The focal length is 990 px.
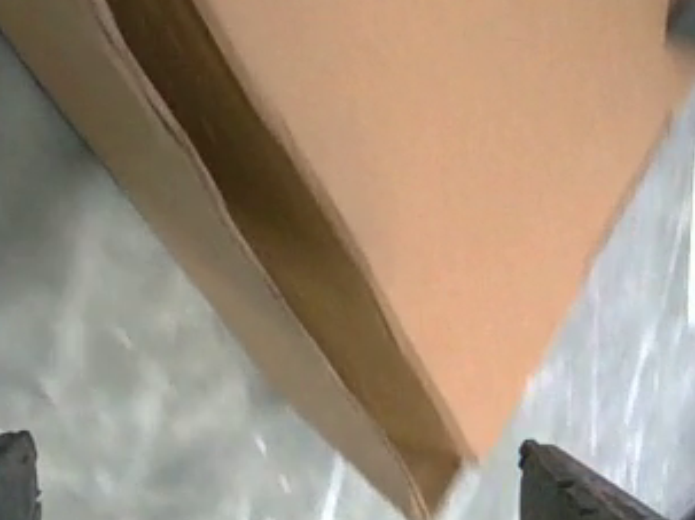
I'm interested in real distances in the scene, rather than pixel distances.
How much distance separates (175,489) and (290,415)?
1.68 inches

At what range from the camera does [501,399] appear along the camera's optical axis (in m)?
0.23

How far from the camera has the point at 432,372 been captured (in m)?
0.21

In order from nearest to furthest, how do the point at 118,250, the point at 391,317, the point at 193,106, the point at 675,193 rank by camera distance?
the point at 193,106
the point at 391,317
the point at 118,250
the point at 675,193

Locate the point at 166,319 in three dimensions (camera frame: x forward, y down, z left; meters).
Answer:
(0.232, 0.014, 0.043)

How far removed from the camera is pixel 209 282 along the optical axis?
227mm

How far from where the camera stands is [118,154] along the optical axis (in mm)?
199

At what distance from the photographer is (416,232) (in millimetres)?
192

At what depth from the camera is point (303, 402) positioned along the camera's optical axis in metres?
0.26

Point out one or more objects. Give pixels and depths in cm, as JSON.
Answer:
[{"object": "box", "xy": [402, 85], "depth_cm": 18.1}]

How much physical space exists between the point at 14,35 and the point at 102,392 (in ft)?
0.26

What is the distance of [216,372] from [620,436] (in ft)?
0.89

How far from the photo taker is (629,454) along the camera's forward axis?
0.47m

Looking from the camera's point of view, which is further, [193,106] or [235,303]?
[235,303]

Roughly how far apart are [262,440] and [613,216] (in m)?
0.11

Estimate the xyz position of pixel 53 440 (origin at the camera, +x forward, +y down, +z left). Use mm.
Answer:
(212, 40, 64)

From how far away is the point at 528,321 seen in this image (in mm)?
235

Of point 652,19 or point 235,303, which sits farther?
point 652,19
